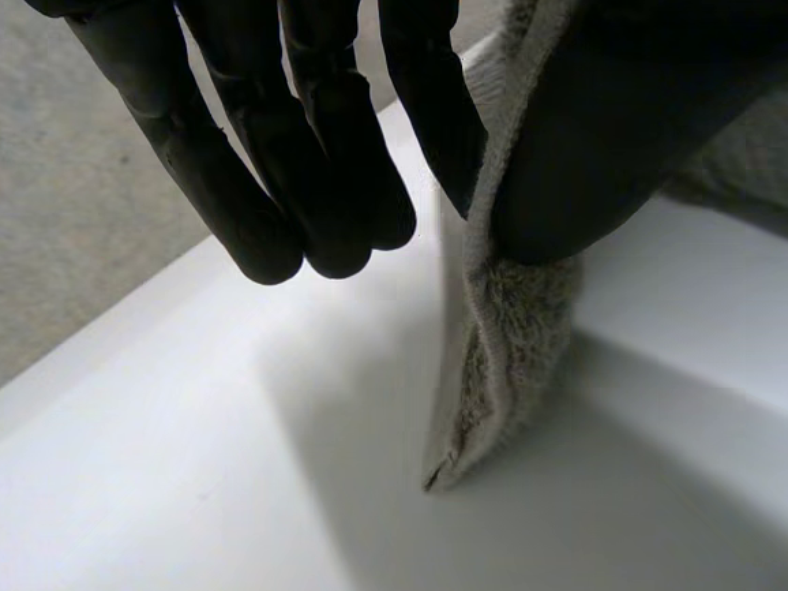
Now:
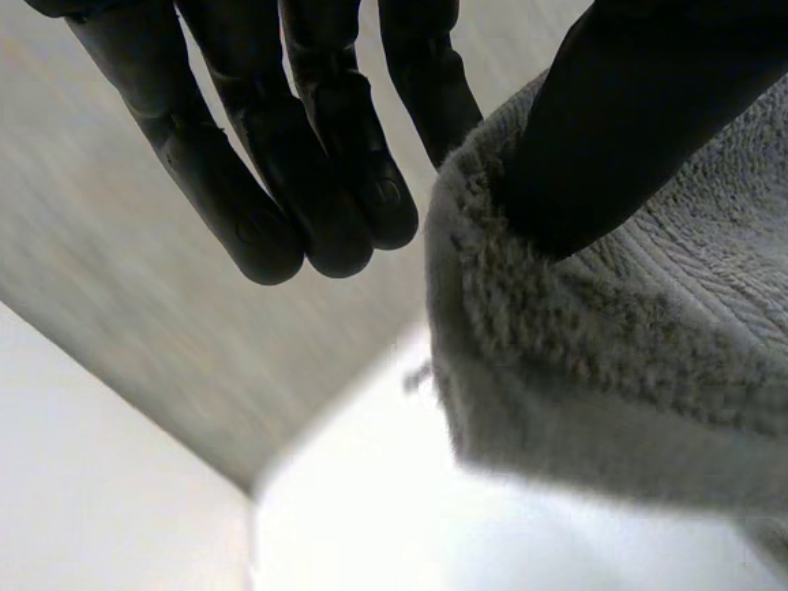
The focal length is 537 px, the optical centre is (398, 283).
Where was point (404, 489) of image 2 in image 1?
[29, 478]
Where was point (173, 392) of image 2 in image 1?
out of view
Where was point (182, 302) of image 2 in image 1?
out of view
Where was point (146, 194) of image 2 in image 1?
out of view
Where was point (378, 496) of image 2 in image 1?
out of view
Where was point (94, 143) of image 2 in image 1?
out of view
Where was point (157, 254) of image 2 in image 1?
out of view
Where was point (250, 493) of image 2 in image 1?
out of view
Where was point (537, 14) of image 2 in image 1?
out of view
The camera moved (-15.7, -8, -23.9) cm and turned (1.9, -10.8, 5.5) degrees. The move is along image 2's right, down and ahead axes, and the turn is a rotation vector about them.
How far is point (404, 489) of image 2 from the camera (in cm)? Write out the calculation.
Same point in image 1: (29, 478)
Lens distortion: small
Without the rotation = (29, 478) rotated by (-1.9, 10.8, -5.5) degrees = (177, 505)
Shift in x = 177 − 404 = -227 px
Pixels from centre = 177 − 398 = -221 px
Depth = (focal length × move right − pixels from centre × move ahead) / shift = (537 × (-15.7) − (-221) × (-23.9)) / (-227) = (-8430.9 − 5281.9) / (-227) = -13712.8 / (-227) = 60.4 cm
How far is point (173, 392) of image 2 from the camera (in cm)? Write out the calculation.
Same point in image 1: out of view, so can't triangulate
Depth ≈ 71.8 cm
